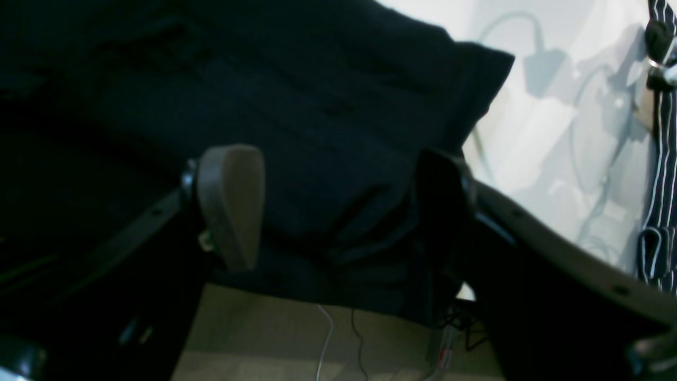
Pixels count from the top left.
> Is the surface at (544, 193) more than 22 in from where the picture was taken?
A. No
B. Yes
A.
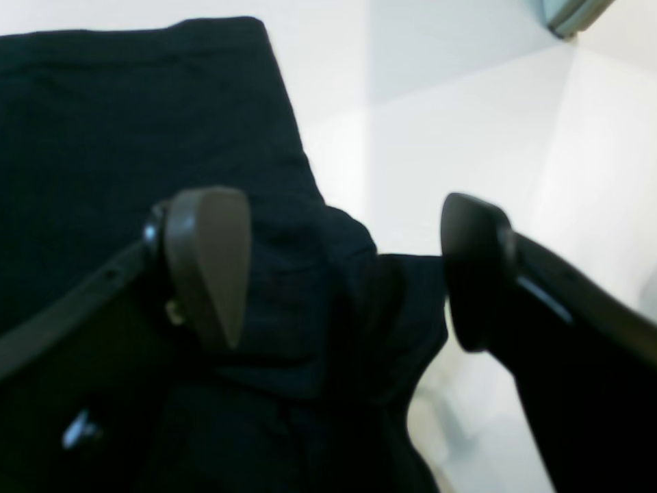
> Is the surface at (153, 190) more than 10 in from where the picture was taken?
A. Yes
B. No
B.
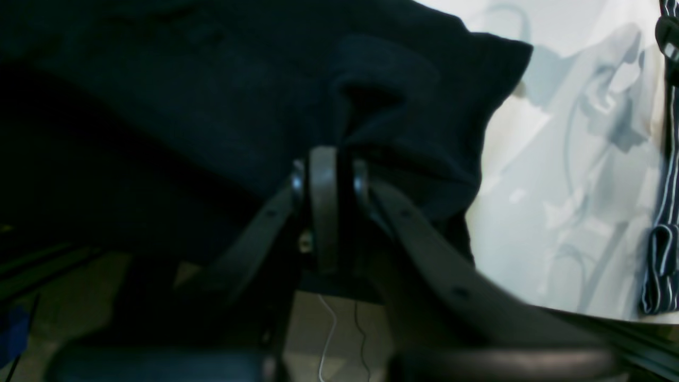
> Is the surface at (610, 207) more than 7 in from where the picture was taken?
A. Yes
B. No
A.
